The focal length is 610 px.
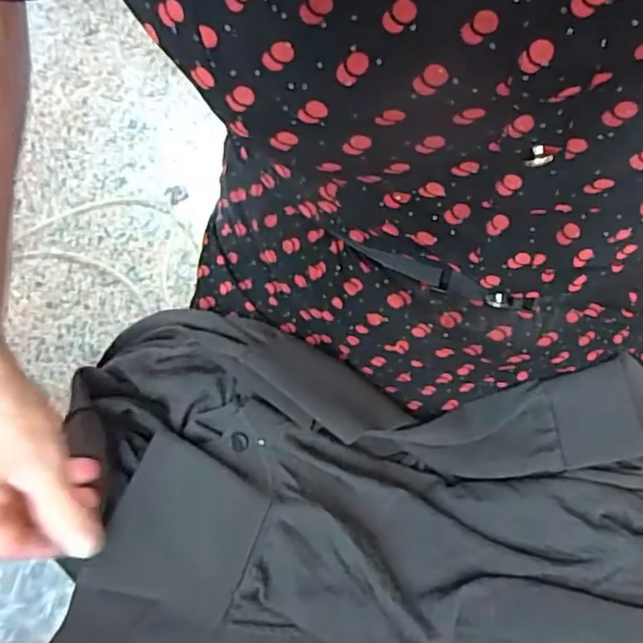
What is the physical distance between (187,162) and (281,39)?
108.9 cm

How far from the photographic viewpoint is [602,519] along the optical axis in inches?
13.45

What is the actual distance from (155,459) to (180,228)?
87.0cm

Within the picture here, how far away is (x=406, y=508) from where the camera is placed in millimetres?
382

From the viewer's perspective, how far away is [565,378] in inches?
14.13

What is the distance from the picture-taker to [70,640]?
1.345ft

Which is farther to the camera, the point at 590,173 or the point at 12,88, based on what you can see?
the point at 12,88

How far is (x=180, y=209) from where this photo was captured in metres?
1.22

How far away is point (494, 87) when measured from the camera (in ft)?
0.59

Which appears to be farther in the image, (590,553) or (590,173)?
(590,553)

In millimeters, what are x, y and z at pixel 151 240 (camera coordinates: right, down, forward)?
(-287, -154, 1217)

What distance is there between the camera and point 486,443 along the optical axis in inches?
15.01

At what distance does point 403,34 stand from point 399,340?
18.6cm

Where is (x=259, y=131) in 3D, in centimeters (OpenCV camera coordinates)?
(-1.8, -7.0, 23.1)

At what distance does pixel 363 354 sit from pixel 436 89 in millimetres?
209

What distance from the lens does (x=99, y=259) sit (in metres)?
1.21

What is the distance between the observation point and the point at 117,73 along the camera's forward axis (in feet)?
4.40

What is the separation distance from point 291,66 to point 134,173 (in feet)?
3.70

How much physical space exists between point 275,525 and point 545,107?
0.905ft

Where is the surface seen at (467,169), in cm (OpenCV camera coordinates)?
(5.9, -6.0, 22.9)
